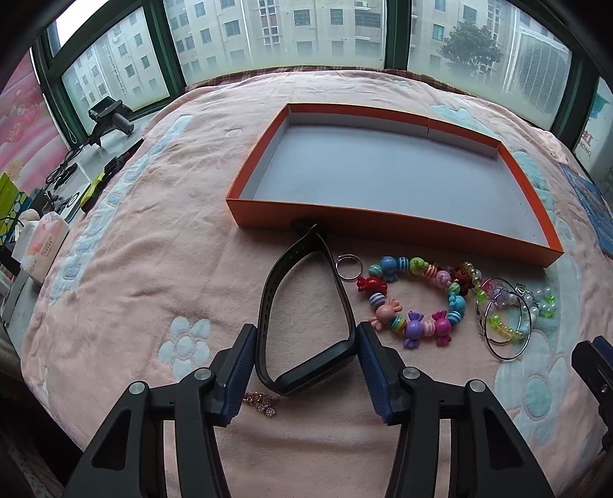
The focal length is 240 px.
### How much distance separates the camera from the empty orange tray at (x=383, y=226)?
15.2 cm.

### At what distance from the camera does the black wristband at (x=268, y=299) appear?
Around 14.2 cm.

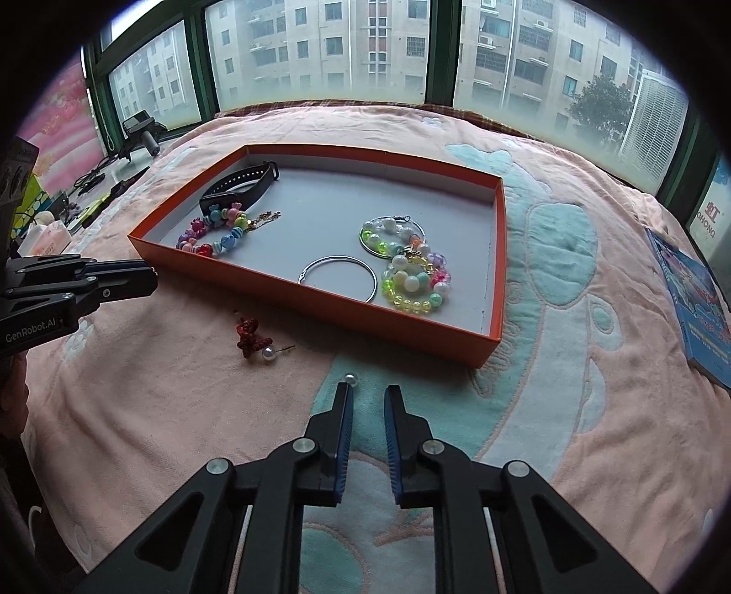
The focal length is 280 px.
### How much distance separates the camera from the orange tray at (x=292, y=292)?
14.2 cm.

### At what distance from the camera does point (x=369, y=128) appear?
Around 37.7 cm.

